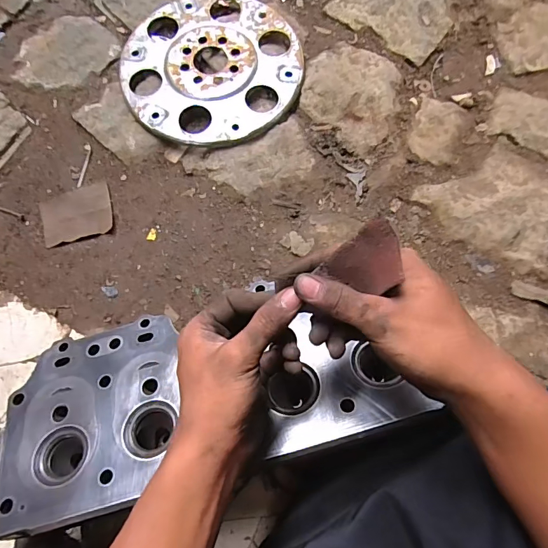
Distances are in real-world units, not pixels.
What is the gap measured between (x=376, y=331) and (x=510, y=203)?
0.43m

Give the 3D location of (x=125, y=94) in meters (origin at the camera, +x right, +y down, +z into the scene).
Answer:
(-0.211, -0.254, 0.605)

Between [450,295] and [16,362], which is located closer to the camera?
[450,295]

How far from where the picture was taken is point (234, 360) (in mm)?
265

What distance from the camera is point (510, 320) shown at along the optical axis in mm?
537

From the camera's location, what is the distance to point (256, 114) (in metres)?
0.59

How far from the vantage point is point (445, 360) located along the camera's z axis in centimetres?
24.2

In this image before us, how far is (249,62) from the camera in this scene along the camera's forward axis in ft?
2.00

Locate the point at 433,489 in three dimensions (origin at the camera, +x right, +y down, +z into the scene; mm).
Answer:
(126, 170, 319)

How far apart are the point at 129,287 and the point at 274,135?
290 mm

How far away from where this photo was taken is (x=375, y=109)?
607mm

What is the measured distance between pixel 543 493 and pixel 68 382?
391 millimetres

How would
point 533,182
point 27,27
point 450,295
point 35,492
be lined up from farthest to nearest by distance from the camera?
point 27,27 > point 533,182 > point 35,492 > point 450,295

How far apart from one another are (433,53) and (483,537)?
643 millimetres

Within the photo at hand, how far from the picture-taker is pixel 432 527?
306mm

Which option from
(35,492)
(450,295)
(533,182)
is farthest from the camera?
(533,182)

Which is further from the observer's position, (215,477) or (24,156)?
(24,156)

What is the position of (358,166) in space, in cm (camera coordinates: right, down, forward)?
(11.7, -14.9, 59.1)

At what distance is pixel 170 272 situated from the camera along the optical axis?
55.1cm

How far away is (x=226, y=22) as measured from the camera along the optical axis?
0.64m

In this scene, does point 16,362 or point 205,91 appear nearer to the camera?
point 16,362

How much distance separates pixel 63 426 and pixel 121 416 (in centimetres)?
5.7

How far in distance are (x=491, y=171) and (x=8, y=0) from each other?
75.4cm
